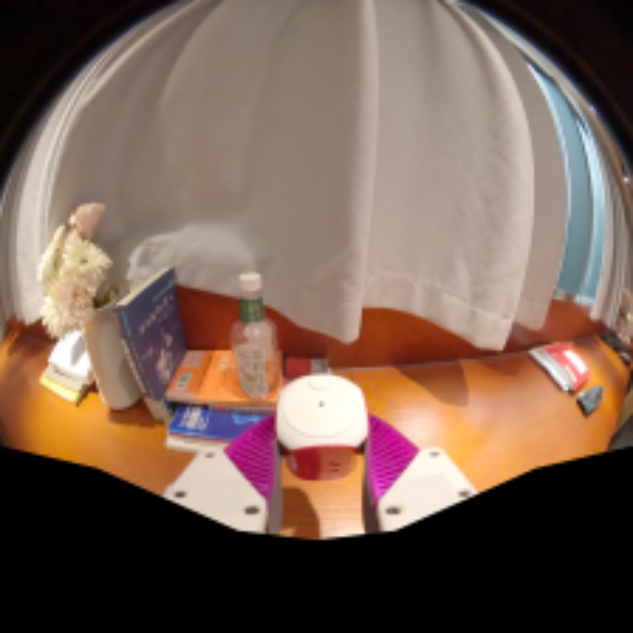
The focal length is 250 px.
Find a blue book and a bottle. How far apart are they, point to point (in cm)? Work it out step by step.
Blue book: at (154, 334), depth: about 33.9 cm
Bottle: at (252, 337), depth: about 32.7 cm
Offset across the image: about 17.9 cm
Depth offset = 33.9 - 32.7 = 1.2 cm
Total distance = sqrt(offset across the image^2 + depth offset^2) = sqrt(17.9^2 + 1.2^2) = 17.9 cm
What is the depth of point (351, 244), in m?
0.291
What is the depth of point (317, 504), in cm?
26.6
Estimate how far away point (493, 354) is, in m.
0.589
